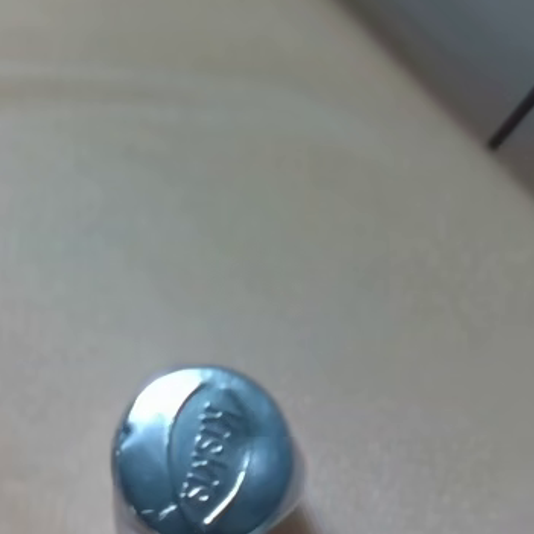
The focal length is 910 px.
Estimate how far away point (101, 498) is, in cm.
23.6
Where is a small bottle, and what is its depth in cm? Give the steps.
Pixel: (209, 472)
Opposite edges: (115, 484), (292, 439)
Apparent span = √((292 − 115)² + (484 − 439)²) = 183 px
True span ≈ 3.2 cm
Depth = focal length × true span / apparent span = 910 × 3.2 / 183 = 15.9 cm
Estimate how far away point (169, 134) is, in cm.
27.8
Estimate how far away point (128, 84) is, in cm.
28.5
